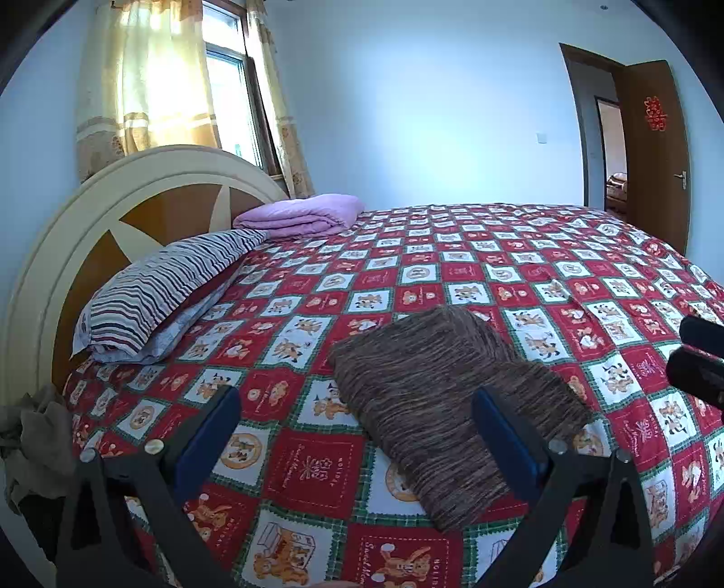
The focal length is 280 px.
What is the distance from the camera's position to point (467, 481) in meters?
0.182

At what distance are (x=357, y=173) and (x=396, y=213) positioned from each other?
1009 millimetres

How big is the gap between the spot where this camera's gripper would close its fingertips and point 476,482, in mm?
158

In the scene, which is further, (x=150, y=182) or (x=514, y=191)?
(x=514, y=191)

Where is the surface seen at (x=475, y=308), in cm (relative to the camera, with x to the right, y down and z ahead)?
(21.0, 0.1, 44.7)

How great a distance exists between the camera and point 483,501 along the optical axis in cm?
16.7

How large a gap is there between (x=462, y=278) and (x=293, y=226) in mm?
788

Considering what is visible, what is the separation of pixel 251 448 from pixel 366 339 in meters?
0.197

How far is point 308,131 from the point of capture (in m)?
1.983

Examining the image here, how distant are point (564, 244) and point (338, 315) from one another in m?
0.698

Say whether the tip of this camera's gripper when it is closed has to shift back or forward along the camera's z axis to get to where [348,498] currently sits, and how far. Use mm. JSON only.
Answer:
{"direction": "forward", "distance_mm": 75}

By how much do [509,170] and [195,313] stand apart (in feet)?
7.833

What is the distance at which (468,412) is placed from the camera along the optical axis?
9.40 inches

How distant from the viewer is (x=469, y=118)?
170.2 cm

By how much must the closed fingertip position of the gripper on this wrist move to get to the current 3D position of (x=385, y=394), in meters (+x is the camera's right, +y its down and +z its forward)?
(0.032, 0.054, 0.140)

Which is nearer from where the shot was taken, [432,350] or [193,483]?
[193,483]

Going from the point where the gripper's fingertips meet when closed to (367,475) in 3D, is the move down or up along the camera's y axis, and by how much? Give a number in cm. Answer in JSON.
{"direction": "down", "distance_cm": 12.2}

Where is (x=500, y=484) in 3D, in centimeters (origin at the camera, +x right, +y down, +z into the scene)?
(12.4, 15.0, 17.4)

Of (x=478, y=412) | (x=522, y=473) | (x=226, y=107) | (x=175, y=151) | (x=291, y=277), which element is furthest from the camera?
(x=226, y=107)

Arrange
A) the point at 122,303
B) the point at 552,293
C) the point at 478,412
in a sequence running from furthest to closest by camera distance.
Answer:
the point at 552,293 → the point at 122,303 → the point at 478,412

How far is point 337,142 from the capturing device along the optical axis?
199.8 cm

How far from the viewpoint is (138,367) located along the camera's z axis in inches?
17.25

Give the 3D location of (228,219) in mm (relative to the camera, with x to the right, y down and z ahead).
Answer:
(-599, -420, 1176)

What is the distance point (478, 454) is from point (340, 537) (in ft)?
0.460

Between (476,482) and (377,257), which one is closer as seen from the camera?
(476,482)

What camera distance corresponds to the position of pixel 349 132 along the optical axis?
194.1 centimetres

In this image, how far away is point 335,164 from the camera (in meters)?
2.087
